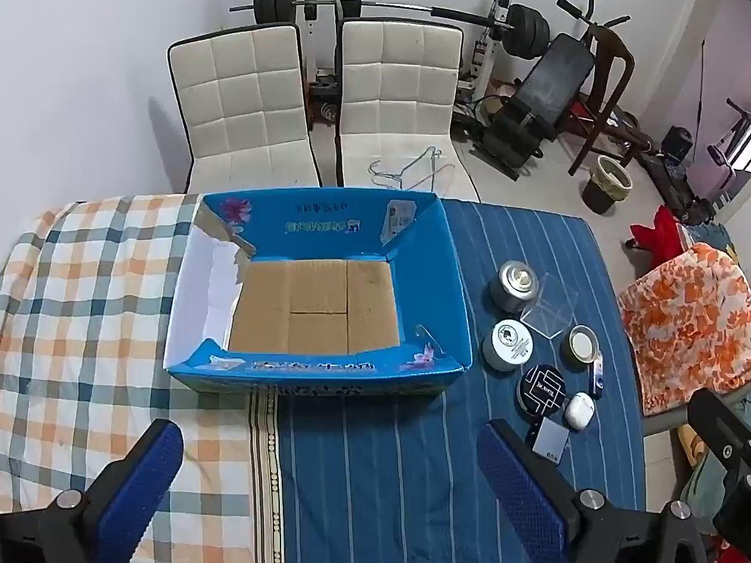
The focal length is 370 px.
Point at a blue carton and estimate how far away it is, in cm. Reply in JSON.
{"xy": [237, 231], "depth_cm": 51.9}
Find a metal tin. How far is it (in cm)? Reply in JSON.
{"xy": [515, 282], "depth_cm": 49.6}
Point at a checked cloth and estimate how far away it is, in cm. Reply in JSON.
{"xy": [68, 381], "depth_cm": 45.4}
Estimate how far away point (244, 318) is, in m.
0.514
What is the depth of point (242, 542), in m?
0.378
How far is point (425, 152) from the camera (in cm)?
110.0
